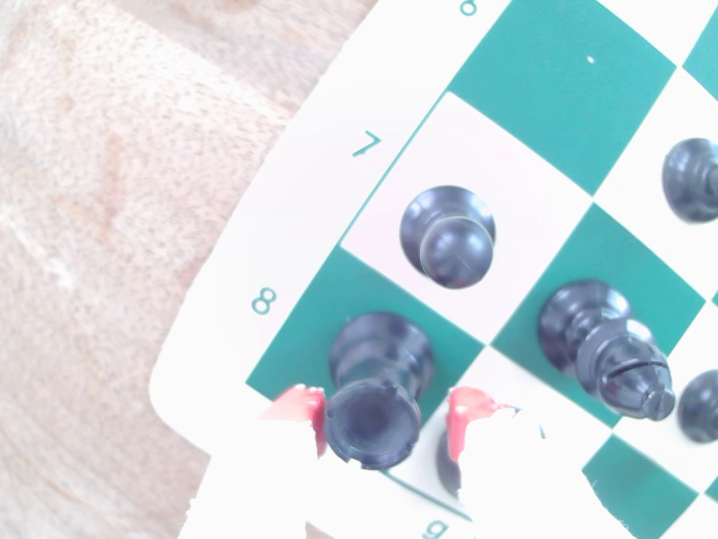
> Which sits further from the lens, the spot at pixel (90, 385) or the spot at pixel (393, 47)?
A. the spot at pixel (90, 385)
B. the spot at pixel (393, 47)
A
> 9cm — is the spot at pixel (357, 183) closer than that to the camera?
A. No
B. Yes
A
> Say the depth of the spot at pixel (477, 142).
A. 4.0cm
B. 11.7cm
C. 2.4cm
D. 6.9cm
B
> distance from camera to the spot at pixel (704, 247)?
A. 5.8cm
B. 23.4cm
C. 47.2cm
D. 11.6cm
D
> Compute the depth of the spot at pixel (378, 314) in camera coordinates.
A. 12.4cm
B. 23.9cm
A
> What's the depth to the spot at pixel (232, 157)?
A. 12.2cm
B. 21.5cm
A
